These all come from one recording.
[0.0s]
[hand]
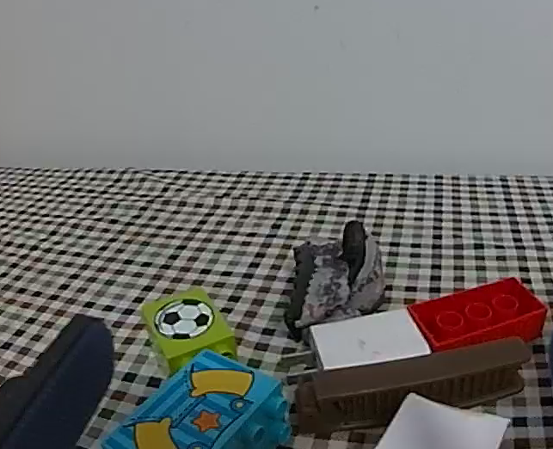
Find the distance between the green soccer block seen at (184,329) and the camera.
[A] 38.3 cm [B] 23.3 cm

[B]

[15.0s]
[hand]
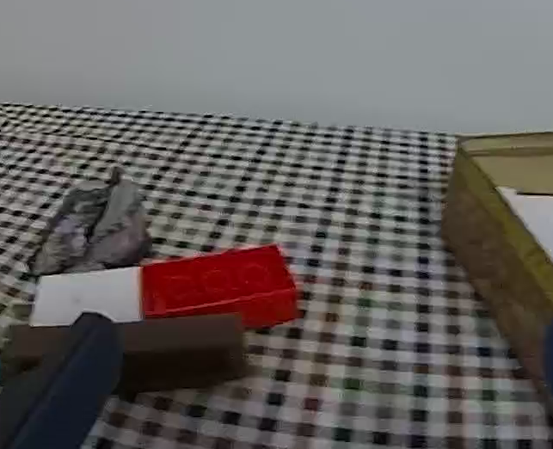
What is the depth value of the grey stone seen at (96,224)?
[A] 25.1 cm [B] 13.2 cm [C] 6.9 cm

[A]

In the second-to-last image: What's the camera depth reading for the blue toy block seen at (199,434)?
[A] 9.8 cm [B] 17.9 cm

[B]

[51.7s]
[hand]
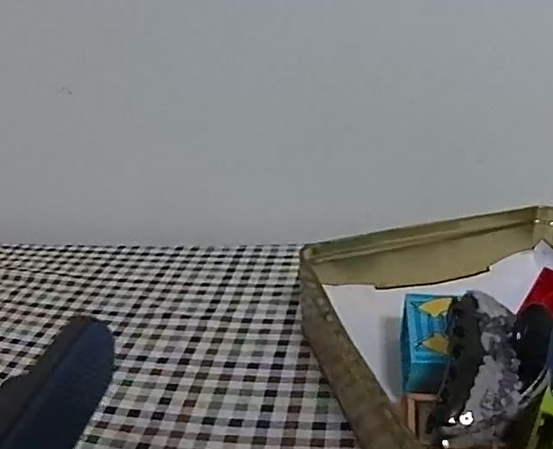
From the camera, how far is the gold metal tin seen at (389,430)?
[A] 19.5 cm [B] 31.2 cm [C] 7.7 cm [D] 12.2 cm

[A]

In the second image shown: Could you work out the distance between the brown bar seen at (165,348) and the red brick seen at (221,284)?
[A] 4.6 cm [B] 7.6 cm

[A]

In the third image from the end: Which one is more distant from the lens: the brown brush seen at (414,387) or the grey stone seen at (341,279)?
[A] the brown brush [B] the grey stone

[B]

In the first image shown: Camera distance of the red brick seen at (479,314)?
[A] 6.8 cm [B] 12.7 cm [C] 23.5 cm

[C]

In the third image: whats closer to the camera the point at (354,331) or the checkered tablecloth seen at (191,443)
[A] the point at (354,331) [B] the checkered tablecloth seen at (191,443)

[B]

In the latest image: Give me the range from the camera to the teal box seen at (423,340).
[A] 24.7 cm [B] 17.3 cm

[A]

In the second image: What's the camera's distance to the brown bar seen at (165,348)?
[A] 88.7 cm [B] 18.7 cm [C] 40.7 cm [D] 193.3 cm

[B]

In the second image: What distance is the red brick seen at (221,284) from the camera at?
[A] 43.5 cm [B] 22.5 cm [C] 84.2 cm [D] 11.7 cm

[B]

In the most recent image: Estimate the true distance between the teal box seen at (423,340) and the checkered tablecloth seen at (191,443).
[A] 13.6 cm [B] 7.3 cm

[A]

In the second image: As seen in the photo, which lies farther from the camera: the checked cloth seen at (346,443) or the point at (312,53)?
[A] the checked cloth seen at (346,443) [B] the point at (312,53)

[B]

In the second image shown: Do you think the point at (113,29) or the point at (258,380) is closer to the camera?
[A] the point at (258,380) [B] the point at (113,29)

[A]

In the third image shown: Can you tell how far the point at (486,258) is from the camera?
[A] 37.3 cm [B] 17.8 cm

[A]

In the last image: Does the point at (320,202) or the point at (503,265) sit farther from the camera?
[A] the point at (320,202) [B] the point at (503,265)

[A]

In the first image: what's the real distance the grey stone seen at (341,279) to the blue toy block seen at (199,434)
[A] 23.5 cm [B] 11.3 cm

[B]

